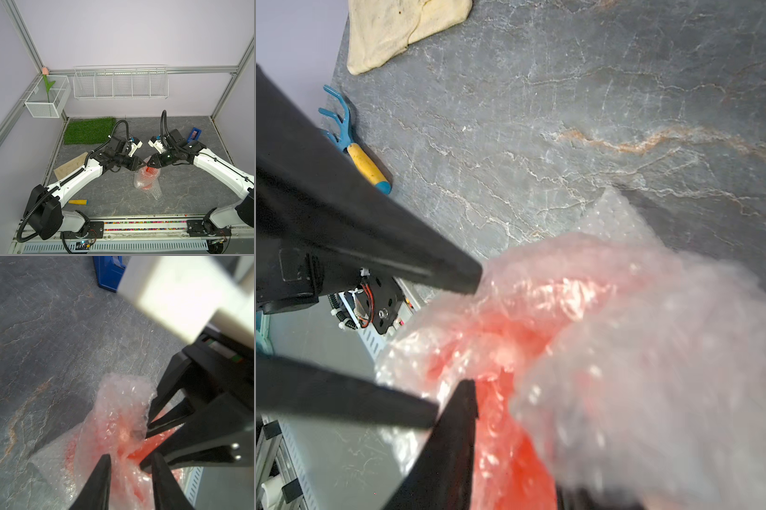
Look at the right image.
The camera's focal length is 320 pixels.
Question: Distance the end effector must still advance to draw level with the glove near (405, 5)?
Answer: About 387mm

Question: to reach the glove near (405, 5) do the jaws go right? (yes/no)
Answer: No

